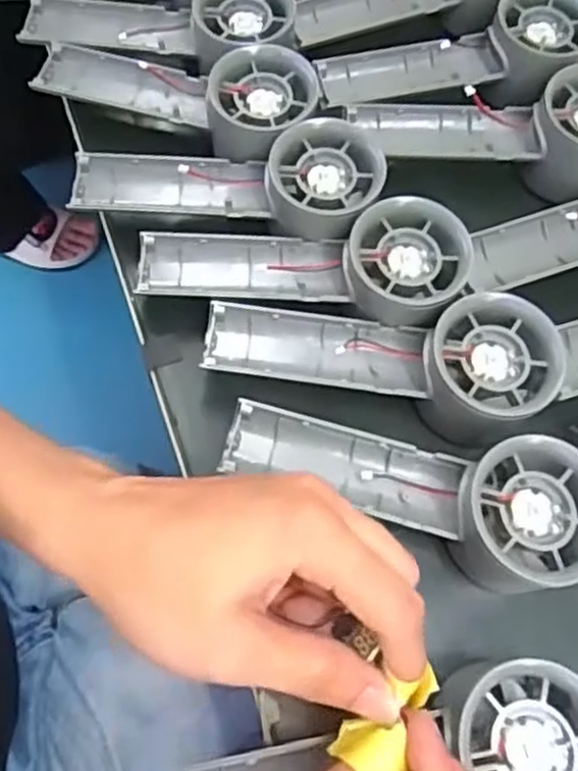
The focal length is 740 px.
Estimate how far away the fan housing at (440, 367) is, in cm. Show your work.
Opposite edges: (202, 365), (567, 355)
Actual size ≈ 16.6 cm
Apparent size = √((567 - 202)² + (365 - 355)²) = 365 px
Distance = focal length · actual size / apparent size = 740 · 16.6 / 365 = 33.7 cm
